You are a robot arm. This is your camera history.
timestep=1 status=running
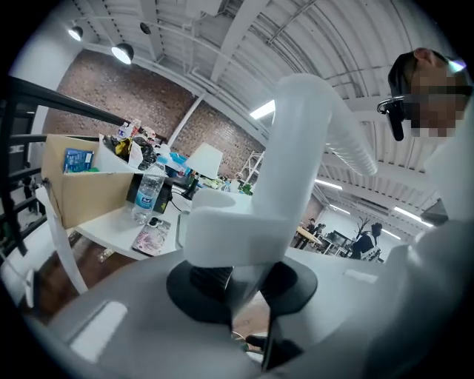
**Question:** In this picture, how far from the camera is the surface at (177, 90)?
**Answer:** about 6.9 ft

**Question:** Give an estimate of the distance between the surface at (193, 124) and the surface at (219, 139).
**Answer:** about 2.6 ft

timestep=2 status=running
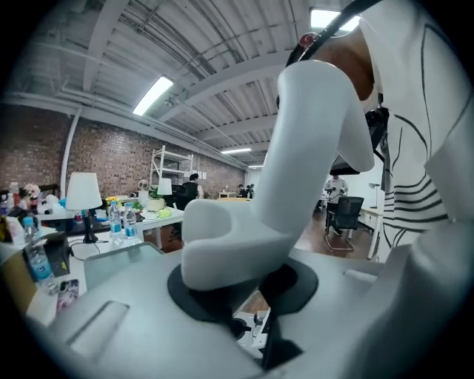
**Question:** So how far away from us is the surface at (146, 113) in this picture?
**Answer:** about 6.8 ft

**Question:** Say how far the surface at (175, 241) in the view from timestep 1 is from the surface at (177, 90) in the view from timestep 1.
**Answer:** about 11.4 ft

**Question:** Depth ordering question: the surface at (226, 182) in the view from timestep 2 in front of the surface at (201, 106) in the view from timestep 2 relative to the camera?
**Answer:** nope

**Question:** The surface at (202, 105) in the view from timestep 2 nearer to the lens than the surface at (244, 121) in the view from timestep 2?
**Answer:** yep

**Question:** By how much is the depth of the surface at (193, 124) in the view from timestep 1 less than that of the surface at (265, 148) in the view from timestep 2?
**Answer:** 5.4 ft

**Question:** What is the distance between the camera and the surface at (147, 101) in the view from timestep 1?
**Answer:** about 6.2 ft

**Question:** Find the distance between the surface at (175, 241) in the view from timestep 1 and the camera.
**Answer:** about 1.0 ft

